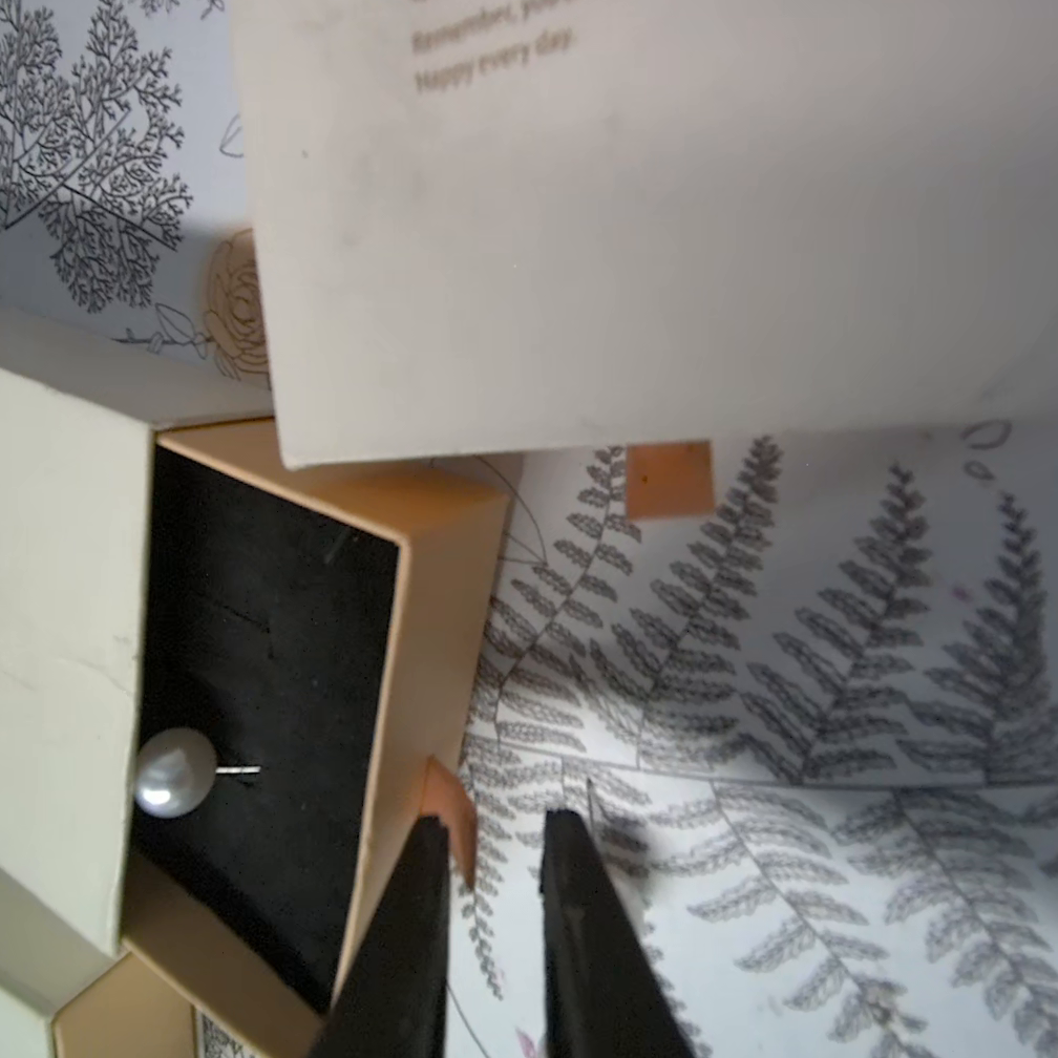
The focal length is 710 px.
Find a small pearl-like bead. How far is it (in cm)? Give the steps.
Location: (174, 763)
Edge pixels: (137, 768), (214, 777)
Size in pixels = √((214 - 137)² + (777 - 768)²) = 78 px
True size ≈ 1.3 cm
Depth = focal length × true size / size in pixels = 710 × 1.3 / 78 = 11.8 cm
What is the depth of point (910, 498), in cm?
9.2
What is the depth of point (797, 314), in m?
0.07
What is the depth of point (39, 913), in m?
0.16
